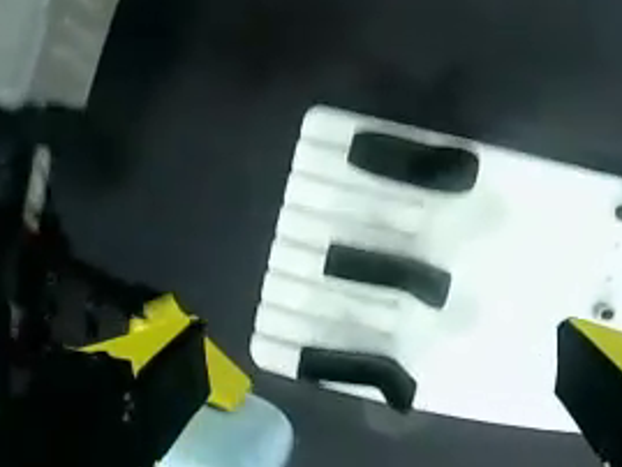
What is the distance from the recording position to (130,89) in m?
0.317

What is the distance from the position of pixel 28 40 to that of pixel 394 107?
1.037 feet

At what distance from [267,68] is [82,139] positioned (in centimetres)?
14.9

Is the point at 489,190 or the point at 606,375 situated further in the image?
the point at 489,190

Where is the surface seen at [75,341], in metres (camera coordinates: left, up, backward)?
(0.086, -0.041, -0.160)

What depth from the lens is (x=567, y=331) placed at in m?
0.096

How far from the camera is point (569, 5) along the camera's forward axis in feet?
0.822

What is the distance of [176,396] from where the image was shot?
0.311 feet

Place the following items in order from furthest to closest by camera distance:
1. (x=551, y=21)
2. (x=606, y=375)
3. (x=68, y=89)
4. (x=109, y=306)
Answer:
(x=68, y=89)
(x=551, y=21)
(x=109, y=306)
(x=606, y=375)

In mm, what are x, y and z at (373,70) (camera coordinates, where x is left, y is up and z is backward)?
(-36, 97, -280)

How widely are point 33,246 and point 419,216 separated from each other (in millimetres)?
199

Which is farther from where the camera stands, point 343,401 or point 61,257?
point 343,401

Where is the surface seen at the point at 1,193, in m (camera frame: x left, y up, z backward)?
(0.116, 0.010, -0.155)

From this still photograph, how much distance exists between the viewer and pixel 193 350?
4.00 inches

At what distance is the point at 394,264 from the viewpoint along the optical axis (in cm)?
25.5

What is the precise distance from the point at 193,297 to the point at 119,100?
144 millimetres

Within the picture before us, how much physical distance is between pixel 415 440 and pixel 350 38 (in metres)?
0.253

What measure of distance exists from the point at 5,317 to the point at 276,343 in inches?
6.57

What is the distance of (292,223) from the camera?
287mm

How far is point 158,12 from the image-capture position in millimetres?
312

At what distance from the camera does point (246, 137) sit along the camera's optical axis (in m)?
0.298

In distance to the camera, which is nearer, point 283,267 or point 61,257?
point 61,257

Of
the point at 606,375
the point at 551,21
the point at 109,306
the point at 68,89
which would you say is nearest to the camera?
the point at 606,375
